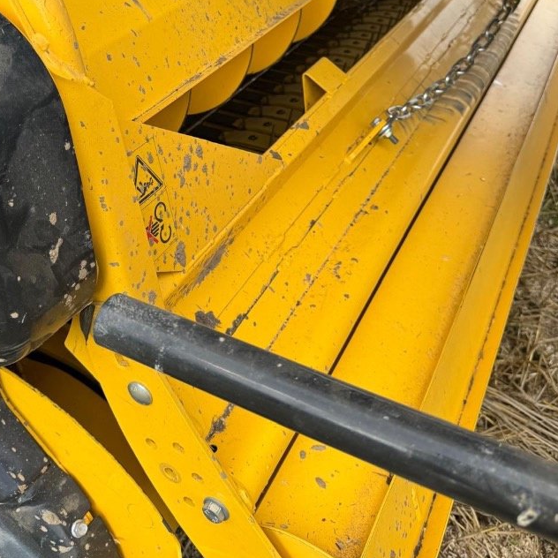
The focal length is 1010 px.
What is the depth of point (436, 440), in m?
0.80
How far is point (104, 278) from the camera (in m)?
0.98
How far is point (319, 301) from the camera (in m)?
1.30
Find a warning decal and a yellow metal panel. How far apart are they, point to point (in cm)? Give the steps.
Warning decal: pixel (153, 199), depth ≈ 107.2 cm
Yellow metal panel: pixel (336, 212), depth ≈ 145.5 cm
Offset across the image ≈ 23.9 cm
Depth offset = 145.5 - 107.2 = 38.3 cm
Total distance = √(offset across the image² + depth offset²) = √(23.9² + 38.3²) = 45.1 cm
